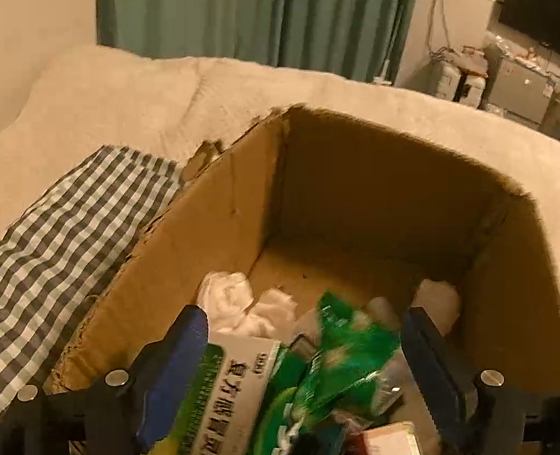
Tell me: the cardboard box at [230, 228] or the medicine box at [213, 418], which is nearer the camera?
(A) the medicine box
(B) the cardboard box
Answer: A
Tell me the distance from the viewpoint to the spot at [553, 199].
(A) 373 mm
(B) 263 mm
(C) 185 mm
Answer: A
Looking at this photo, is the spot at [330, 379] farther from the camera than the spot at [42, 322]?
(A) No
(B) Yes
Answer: A
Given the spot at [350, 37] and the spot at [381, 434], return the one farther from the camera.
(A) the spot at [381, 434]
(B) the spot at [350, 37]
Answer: B
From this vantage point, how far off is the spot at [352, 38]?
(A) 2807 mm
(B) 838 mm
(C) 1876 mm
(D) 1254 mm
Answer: C
